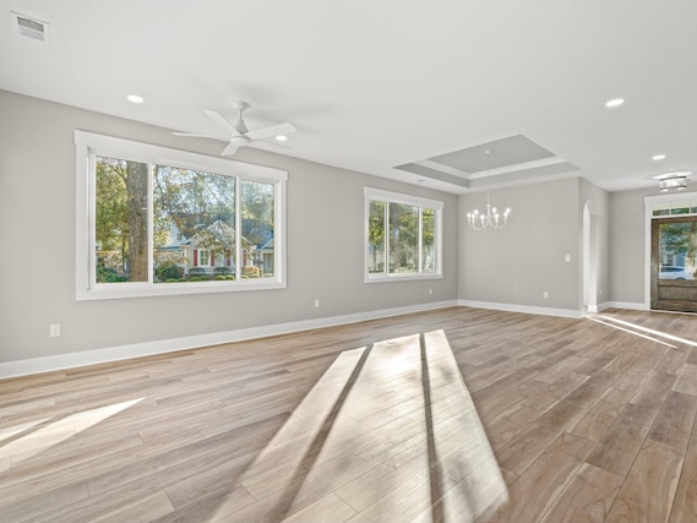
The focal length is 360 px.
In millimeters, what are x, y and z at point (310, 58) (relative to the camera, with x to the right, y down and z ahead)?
(-314, -1665, 2915)

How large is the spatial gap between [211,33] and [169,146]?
2.14 metres

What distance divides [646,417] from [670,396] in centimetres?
67

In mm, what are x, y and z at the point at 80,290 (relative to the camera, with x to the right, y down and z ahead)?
(-2851, 313, 3695)

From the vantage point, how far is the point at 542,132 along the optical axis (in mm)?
4613

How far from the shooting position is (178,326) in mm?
4395

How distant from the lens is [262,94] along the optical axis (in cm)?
354

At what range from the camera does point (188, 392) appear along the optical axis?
10.0ft

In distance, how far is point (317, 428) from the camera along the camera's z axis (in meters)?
2.44

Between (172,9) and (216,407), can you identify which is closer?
(172,9)

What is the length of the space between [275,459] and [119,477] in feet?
2.70

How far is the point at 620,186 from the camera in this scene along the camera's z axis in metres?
8.08

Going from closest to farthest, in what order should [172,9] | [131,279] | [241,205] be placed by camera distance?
[172,9] → [131,279] → [241,205]

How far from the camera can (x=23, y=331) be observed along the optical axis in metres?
3.42

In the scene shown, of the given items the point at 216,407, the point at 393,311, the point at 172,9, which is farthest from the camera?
the point at 393,311

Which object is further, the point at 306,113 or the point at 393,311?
the point at 393,311

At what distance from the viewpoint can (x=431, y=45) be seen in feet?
9.05

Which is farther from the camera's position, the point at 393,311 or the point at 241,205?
the point at 393,311

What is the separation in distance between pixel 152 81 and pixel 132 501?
10.8 feet

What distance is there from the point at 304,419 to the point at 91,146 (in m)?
3.66

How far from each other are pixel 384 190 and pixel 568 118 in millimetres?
3434

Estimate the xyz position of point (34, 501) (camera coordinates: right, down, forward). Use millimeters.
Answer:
(-1524, 1167, 1682)

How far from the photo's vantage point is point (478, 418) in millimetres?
2623
